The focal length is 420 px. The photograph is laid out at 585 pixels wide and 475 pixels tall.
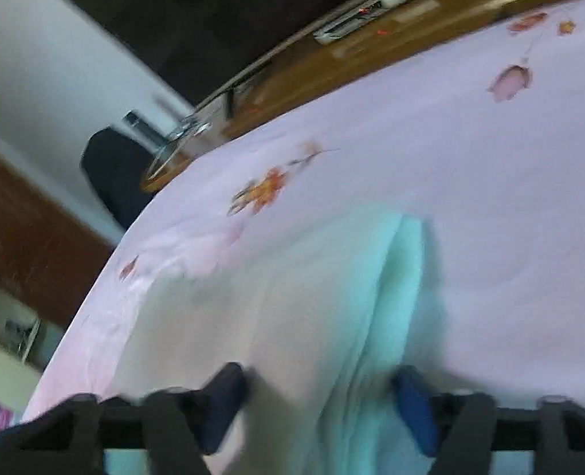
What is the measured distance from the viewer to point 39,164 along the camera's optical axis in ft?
9.389

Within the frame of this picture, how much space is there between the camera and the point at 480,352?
0.457ft

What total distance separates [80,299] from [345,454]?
343.5cm

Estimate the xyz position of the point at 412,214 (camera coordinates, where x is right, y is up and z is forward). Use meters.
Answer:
(0.061, 0.012, 0.212)

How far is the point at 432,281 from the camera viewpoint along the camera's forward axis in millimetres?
175

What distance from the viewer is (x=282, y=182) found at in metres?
0.352

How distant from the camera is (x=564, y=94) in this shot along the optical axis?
7.26 inches

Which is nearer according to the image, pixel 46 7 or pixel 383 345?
pixel 383 345

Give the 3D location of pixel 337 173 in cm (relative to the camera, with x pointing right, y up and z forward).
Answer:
(3.1, 4.4, 29.6)

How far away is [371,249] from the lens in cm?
15.6

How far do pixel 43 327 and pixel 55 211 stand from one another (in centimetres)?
91.4

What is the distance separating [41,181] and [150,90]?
1902 millimetres

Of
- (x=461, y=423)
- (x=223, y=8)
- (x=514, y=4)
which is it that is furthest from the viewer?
(x=223, y=8)

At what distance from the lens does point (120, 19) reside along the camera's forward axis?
102.2cm

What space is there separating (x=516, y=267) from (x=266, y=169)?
279 millimetres

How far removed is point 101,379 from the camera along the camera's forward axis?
15.00 inches

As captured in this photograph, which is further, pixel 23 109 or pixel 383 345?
pixel 23 109

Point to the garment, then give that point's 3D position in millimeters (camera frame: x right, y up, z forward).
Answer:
(332, 320), at (13, -27, 139)
